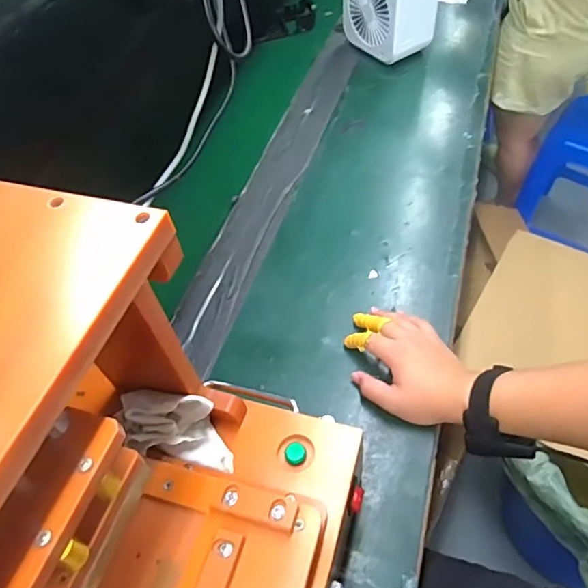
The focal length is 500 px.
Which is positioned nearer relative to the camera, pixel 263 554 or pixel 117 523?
pixel 117 523

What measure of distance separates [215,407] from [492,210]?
3.741 ft

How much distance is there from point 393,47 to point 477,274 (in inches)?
23.83

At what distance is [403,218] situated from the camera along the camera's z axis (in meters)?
0.720

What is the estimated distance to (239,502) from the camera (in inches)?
13.95

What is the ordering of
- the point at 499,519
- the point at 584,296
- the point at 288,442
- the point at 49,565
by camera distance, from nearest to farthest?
the point at 49,565 → the point at 288,442 → the point at 584,296 → the point at 499,519

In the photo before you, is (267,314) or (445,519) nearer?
(267,314)

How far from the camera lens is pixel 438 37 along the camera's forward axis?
1.013m

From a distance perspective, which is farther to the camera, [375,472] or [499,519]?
[499,519]

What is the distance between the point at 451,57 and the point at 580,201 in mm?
993

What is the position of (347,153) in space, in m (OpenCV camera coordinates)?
(0.090, -0.236, 0.831)

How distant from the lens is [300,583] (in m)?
0.331

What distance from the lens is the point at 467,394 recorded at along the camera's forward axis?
0.491m

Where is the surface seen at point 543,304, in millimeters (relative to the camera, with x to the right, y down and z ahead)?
(483, 20, 948)

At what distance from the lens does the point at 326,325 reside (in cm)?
62.7

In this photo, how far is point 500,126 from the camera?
1.396 metres

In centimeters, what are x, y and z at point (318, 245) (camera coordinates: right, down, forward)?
(3.6, -6.9, 70.4)

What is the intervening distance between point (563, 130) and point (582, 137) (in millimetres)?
100

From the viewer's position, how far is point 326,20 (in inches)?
43.53

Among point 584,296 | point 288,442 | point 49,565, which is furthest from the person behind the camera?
point 584,296

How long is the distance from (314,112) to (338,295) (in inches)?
16.55

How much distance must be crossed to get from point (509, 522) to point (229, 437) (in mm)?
941

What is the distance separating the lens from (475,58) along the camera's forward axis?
101.4cm
